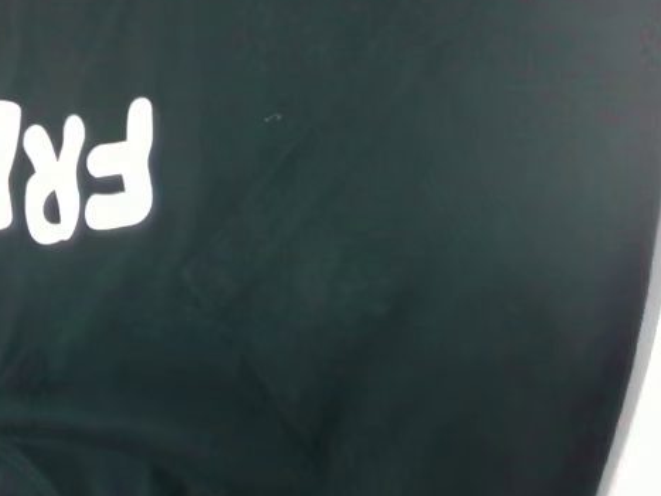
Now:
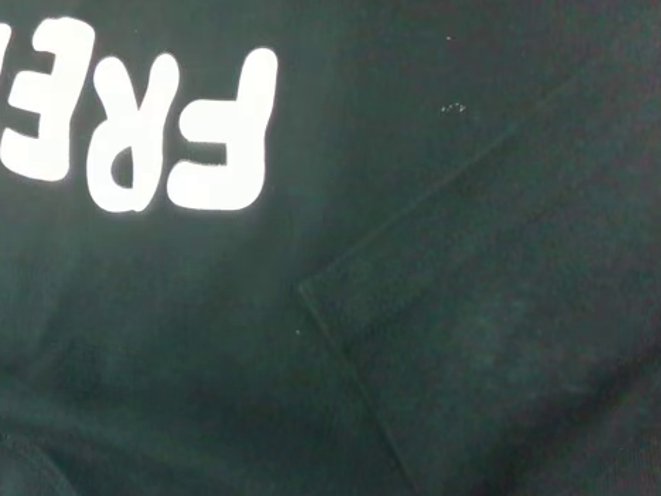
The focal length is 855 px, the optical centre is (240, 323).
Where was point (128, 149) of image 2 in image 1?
[53, 192]
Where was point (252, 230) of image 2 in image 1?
[147, 236]
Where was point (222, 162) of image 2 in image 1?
[122, 189]
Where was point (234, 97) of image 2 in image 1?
[124, 138]
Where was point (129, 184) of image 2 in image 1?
[57, 220]
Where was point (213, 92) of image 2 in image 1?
[109, 137]
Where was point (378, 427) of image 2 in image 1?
[251, 369]
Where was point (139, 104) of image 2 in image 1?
[57, 156]
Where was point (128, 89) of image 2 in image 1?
[48, 147]
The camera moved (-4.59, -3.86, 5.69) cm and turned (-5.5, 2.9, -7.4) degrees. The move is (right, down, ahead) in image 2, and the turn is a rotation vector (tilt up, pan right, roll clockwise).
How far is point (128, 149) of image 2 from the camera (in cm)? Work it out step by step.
In image 1: (53, 192)
Lens distortion: small
With the camera's turn undone = (53, 192) rotated by (5.5, -2.9, 7.4) degrees = (27, 78)
Shift in x = 27 - 128 = -101 px
Pixels from centre = 27 - 240 = -213 px
Depth = (focal length · move right - pixels from centre · move ahead) / shift = (855 · (-4.59) - (-213) · 5.69) / (-101) = (-3924.45 - (-1211.97)) / (-101) = -2712.48 / (-101) = 26.9 cm
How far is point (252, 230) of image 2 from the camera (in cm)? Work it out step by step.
In image 1: (147, 236)
Lens distortion: small
With the camera's turn undone = (147, 236) rotated by (5.5, -2.9, 7.4) degrees = (119, 137)
Shift in x = 119 - 252 = -133 px
Pixels from centre = 119 - 240 = -121 px
Depth = (focal length · move right - pixels from centre · move ahead) / shift = (855 · (-4.59) - (-121) · 5.69) / (-133) = (-3924.45 - (-688.49)) / (-133) = -3235.96 / (-133) = 24.3 cm
